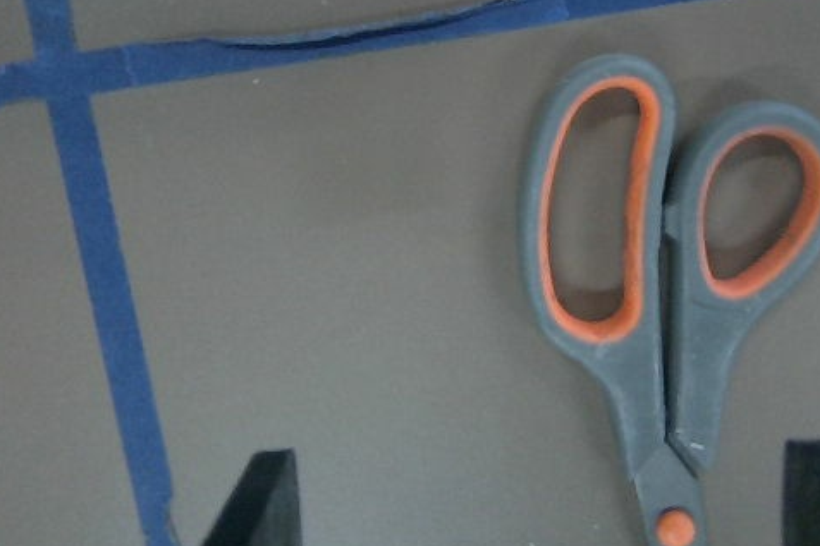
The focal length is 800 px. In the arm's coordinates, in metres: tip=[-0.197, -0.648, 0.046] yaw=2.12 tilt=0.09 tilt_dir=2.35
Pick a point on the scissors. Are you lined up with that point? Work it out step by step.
Scissors: pixel (666, 407)
Spot straight below the gripper: (509, 386)
Error right in the image ≈ 0.039 m
Error up in the image ≈ -0.007 m
Image right, in the arm's axes = (cos(yaw), sin(yaw)) = (cos(2.12), sin(2.12)) = (-0.522, 0.853)
Image up, in the arm's axes = (-sin(yaw), cos(yaw)) = (-0.853, -0.522)
Move = error right * image right + error up * image up = 0.039 * (-0.522, 0.853) + (-0.007) * (-0.853, -0.522) = (-0.014, 0.037) m
Target = tip + move = (-0.197, -0.648) + (-0.014, 0.037) = (-0.211, -0.611) m
Length of the move = sqrt((-0.014)^2 + 0.037^2) = 0.040 m
Lined up (within 0.02 m)? 0.040 >= 0.02, so no
